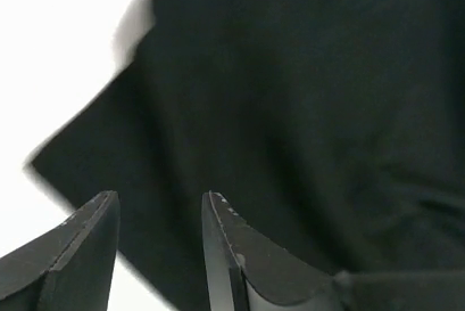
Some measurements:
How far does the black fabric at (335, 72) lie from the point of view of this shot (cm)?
26.6
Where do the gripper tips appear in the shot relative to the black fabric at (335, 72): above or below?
below
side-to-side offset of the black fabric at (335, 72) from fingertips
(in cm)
right 10.3
